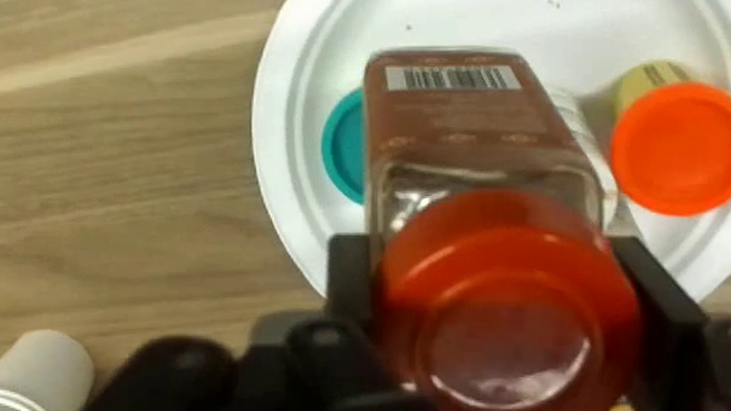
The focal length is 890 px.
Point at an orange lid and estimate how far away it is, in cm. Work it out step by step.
Position in the image: (684, 138)
Endpoints: (683, 84), (683, 215)
Apparent size = 215 - 84 = 131 px
Real size ≈ 5.1 cm
Depth = focal length * real size / apparent size = 890 * 5.1 / 131 = 34.6 cm
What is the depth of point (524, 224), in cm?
13.8
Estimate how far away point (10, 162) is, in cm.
42.2
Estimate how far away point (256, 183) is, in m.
0.410
